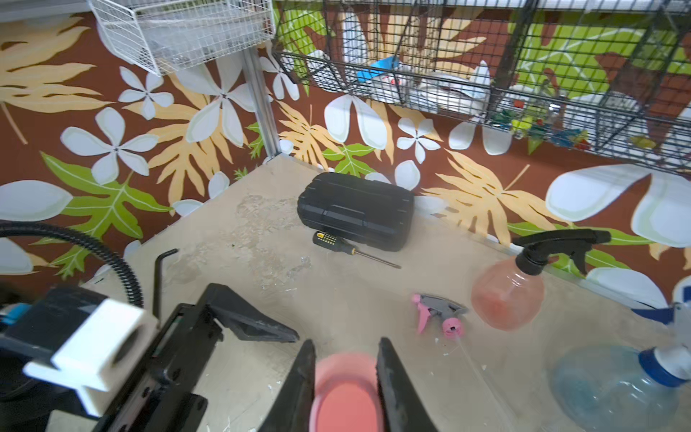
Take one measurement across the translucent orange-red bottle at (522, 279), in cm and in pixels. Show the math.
Physical size ≈ 19.4 cm
Opposite edges: (480, 317), (580, 229)
Size in pixels = sqrt((580 - 480)^2 + (317 - 229)^2) = 133 px
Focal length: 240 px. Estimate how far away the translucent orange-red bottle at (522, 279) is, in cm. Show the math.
Depth = focal length * physical size / size in pixels = 240 * 19.4 / 133 = 35.0 cm
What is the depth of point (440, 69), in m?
0.411
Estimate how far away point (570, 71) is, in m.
0.324
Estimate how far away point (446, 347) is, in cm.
38.5
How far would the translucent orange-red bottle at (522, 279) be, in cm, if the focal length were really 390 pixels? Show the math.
Depth = focal length * physical size / size in pixels = 390 * 19.4 / 133 = 56.9 cm
